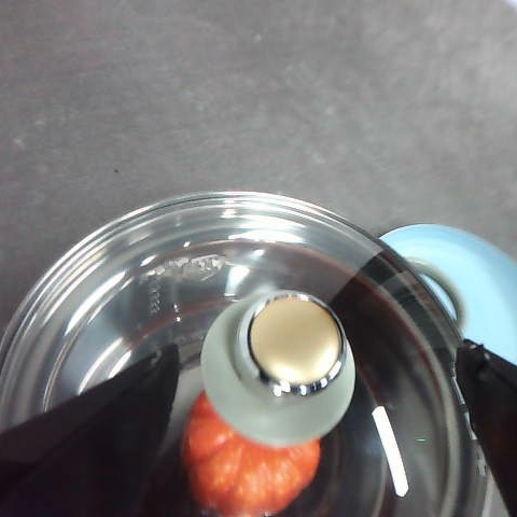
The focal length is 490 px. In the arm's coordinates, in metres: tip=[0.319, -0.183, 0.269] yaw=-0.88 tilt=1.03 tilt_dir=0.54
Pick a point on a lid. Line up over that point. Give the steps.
Lid: pixel (334, 341)
Where the gripper would land: (249, 492)
Error right in the image ~ 0.021 m
Error up in the image ~ 0.040 m
Image right, in the arm's axes = (cos(yaw), sin(yaw)) = (cos(-0.88), sin(-0.88)) = (0.637, -0.771)
Image up, in the arm's axes = (-sin(yaw), cos(yaw)) = (0.771, 0.637)
Move = error right * image right + error up * image up = 0.021 * (0.637, -0.771) + 0.040 * (0.771, 0.637) = (0.044, 0.009) m
Goal = tip + move = (0.319, -0.183) + (0.044, 0.009) = (0.363, -0.174) m
Length of the move = sqrt(0.044**2 + 0.009**2) = 0.045 m
Lined up to begin with (within 0.02 m)? 0.045 >= 0.02, so no
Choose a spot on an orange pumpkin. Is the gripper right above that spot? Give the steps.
Orange pumpkin: pixel (240, 478)
Where the gripper would land: (249, 492)
Error right in the image ~ -0.005 m
Error up in the image ~ 0.007 m
Image right, in the arm's axes = (cos(yaw), sin(yaw)) = (cos(-0.88), sin(-0.88)) = (0.637, -0.771)
Image up, in the arm's axes = (-sin(yaw), cos(yaw)) = (0.771, 0.637)
Move = error right * image right + error up * image up = -0.005 * (0.637, -0.771) + 0.007 * (0.771, 0.637) = (0.002, 0.008) m
Goal = tip + move = (0.319, -0.183) + (0.002, 0.008) = (0.321, -0.175) m
Length of the move = sqrt(0.002**2 + 0.008**2) = 0.008 m
Lined up (within 0.02 m)? 0.008 < 0.02, so yes
